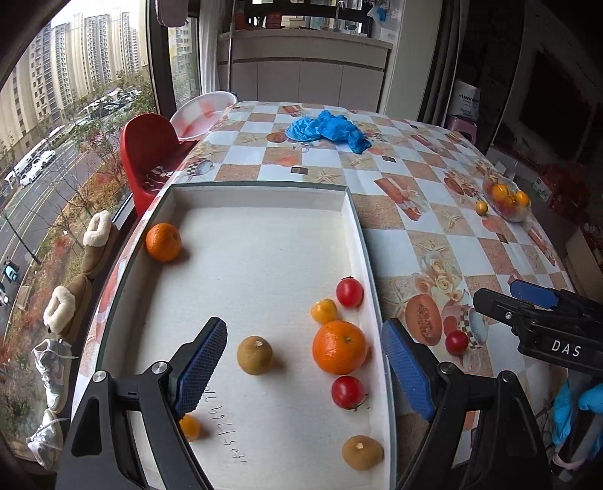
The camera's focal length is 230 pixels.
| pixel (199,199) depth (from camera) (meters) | 0.253 |
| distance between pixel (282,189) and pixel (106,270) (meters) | 0.795 |
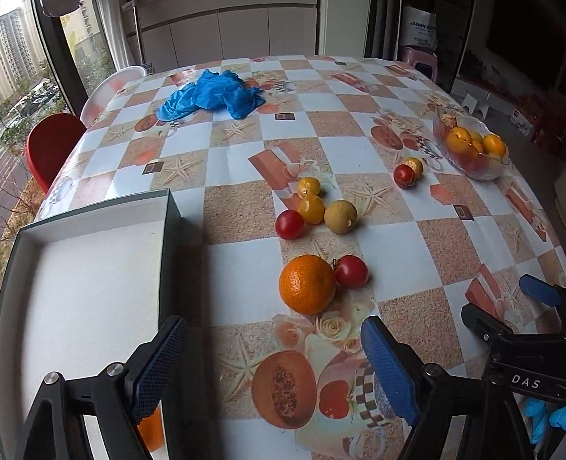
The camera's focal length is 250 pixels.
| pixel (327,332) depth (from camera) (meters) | 0.155 |
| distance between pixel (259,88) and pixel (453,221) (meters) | 0.339 |
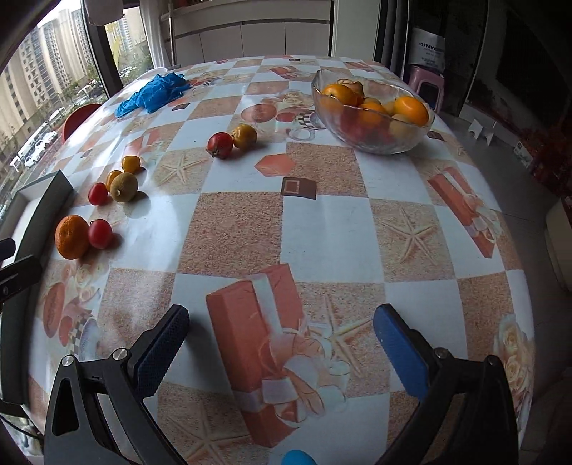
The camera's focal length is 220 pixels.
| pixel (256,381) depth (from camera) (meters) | 0.096 |
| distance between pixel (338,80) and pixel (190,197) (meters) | 0.203 |
